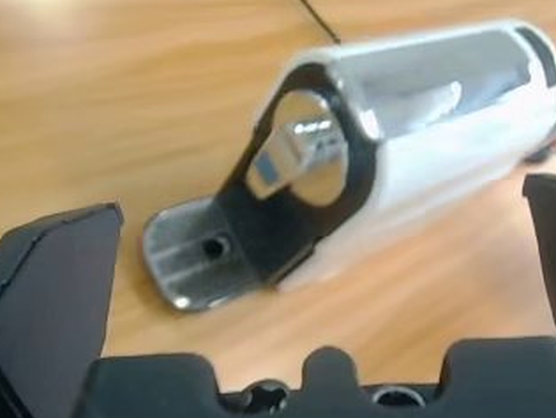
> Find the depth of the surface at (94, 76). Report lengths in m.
0.462 m
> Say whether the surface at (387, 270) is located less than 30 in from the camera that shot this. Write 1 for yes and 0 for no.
1
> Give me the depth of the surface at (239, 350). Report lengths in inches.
16.0 in
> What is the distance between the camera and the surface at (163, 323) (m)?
0.393 m
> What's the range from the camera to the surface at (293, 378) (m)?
0.414 m
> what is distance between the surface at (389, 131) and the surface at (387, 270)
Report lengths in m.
0.245 m
